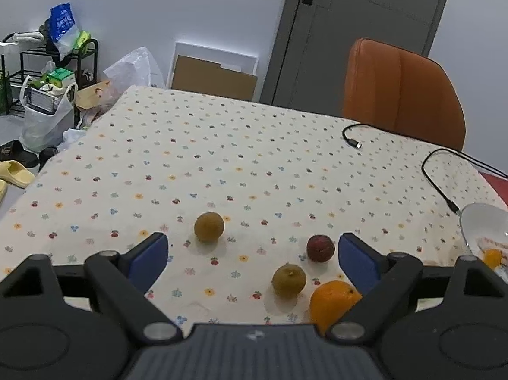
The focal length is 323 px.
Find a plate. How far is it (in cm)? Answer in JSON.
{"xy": [487, 218], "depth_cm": 35.8}
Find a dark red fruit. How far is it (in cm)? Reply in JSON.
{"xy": [321, 248], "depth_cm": 27.3}
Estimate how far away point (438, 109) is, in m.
0.779
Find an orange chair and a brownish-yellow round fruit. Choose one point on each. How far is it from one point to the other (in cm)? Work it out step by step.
Orange chair: pixel (401, 91), depth: about 75.9 cm
Brownish-yellow round fruit: pixel (208, 227), depth: about 26.7 cm
Difference across the image: about 48.0 cm
Depth difference = 75.9 - 26.7 = 49.2 cm
Straight-line distance = sqrt(difference across the image^2 + depth difference^2) = sqrt(48.0^2 + 49.2^2) = 68.7 cm
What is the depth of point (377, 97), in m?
0.697
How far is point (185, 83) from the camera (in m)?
1.692
